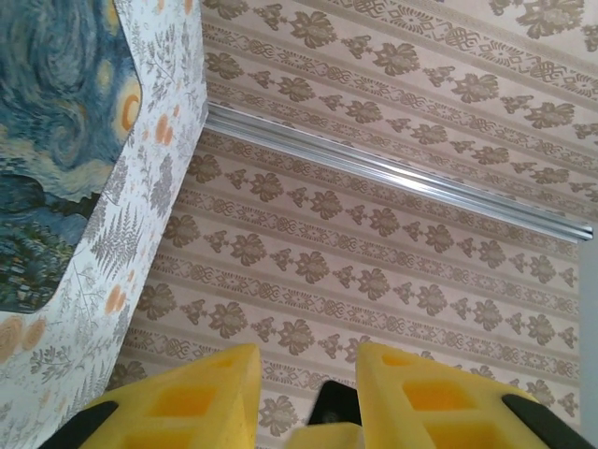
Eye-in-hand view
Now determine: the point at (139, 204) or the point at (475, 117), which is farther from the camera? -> point at (475, 117)
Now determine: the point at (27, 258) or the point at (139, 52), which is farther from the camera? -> point at (139, 52)
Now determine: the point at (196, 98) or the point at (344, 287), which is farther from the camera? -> point at (344, 287)
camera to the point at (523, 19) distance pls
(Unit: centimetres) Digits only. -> 45.2
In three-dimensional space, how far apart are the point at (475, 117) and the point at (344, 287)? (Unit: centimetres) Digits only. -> 40.1
